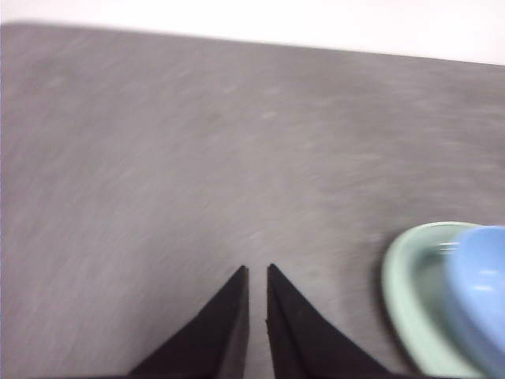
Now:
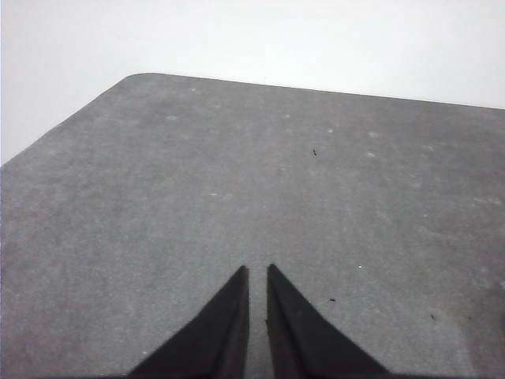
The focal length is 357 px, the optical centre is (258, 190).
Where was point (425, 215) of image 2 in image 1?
[315, 177]
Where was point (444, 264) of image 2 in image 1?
[328, 224]
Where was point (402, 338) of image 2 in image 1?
hidden
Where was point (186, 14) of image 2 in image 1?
out of view
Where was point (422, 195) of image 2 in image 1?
[313, 156]
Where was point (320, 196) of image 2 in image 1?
[221, 167]
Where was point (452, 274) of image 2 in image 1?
[333, 233]
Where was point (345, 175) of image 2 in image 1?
[244, 142]
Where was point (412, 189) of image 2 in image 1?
[305, 151]
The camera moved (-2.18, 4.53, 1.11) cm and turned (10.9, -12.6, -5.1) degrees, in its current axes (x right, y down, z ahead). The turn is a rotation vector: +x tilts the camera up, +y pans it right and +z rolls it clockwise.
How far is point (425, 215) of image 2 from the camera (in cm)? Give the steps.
In image 1: (315, 177)
Lens distortion: small
Corrected for the turn = (315, 177) rotated by (-10.9, 12.6, 5.1) degrees = (399, 256)
Shift in y = 256 - 215 = 41 px
Pixels from centre = 256 - 190 = 66 px
Depth = (focal length × move down - pixels from centre × move ahead) / shift = (357 × 4.53 - 66 × 1.11) / 41 = (1617.21 - 73.26) / 41 = 1543.95 / 41 = 37.7 cm
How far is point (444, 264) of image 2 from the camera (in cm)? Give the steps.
In image 1: (328, 224)
Lens distortion: small
Corrected for the turn = (328, 224) rotated by (-10.9, 12.6, 5.1) degrees = (413, 311)
Shift in y = 311 - 264 = 47 px
Pixels from centre = 311 - 190 = 121 px
Depth = (focal length × move down - pixels from centre × move ahead) / shift = (357 × 4.53 - 121 × 1.11) / 47 = (1617.21 - 134.31) / 47 = 1482.9 / 47 = 31.6 cm
